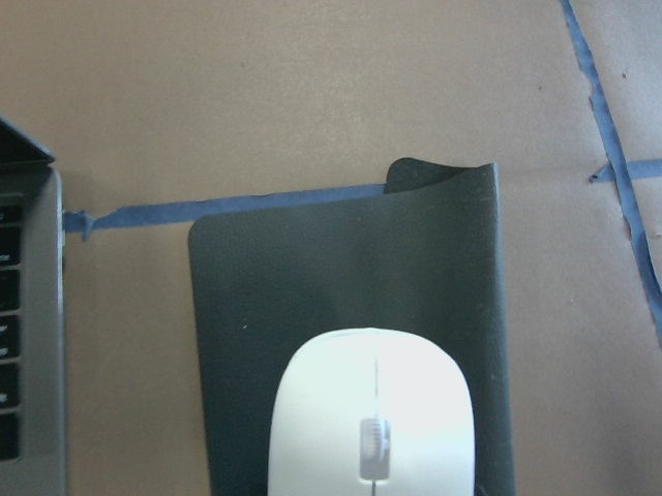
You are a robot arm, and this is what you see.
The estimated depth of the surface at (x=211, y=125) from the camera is 235 mm.
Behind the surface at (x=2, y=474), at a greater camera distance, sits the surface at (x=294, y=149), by 59 mm.
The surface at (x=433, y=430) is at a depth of 140 mm.
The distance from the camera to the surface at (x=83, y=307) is 205 mm.
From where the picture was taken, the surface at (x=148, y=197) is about 222 mm away.
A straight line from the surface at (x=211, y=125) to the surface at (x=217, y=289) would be 82 mm long.
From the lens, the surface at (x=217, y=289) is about 213 mm away.
